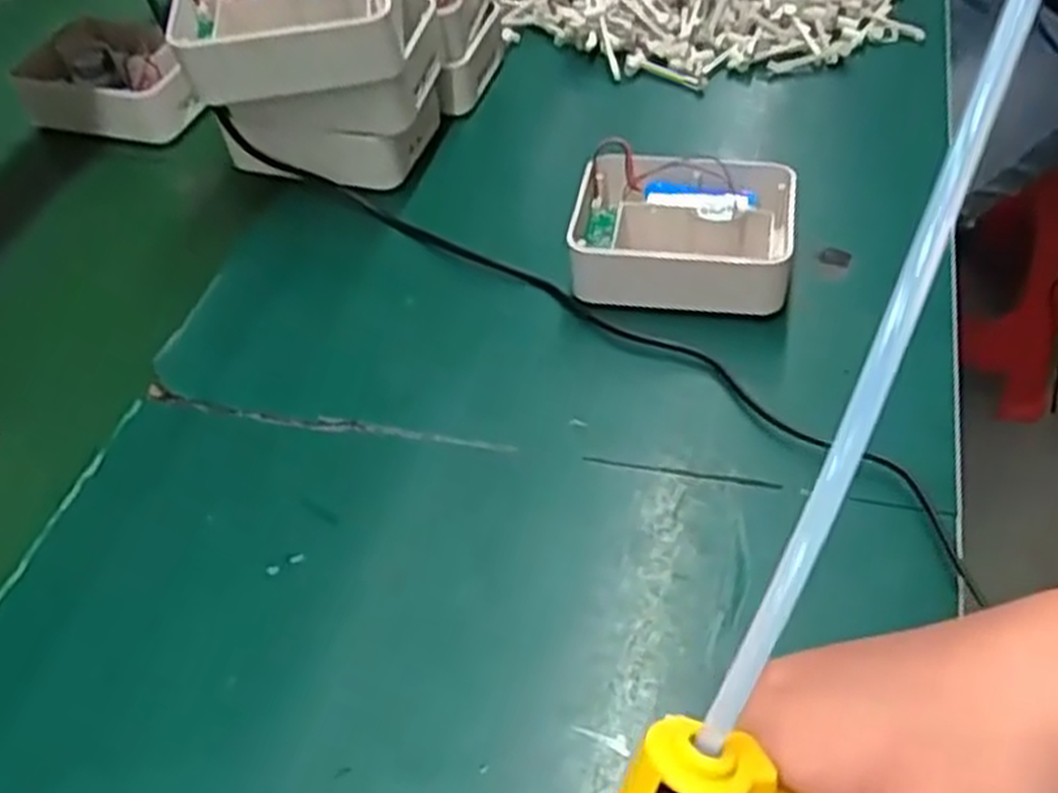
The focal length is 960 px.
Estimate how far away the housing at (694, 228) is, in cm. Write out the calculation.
Edge pixels: (566, 230), (795, 230)
Actual size ≈ 13.7 cm
Apparent size = 795 - 566 = 229 px
Distance = focal length * actual size / apparent size = 960 * 13.7 / 229 = 57.4 cm
